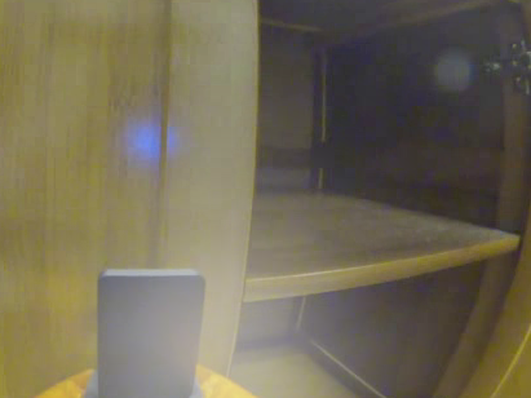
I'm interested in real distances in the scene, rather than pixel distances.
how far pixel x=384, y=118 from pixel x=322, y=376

Best guess: 15.5 in.

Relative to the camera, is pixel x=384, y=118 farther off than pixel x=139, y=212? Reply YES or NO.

YES.

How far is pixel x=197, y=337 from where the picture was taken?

That's 4.9 in.

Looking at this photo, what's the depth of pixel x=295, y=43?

I'd estimate 22.4 in.

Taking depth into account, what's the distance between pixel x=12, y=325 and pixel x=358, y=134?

I'd say 18.9 in.

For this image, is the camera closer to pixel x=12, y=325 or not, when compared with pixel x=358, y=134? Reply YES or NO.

YES.

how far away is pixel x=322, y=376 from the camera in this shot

That's 21.4 in.

